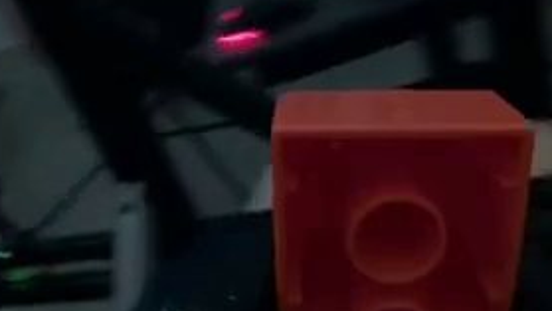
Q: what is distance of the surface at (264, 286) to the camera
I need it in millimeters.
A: 84 mm.
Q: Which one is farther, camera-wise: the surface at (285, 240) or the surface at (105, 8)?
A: The surface at (105, 8).
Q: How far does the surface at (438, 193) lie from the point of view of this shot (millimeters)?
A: 79 mm.
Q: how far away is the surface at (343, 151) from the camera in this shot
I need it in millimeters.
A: 79 mm.
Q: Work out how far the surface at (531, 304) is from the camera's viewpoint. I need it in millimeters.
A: 80 mm.
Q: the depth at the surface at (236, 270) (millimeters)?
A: 88 mm.
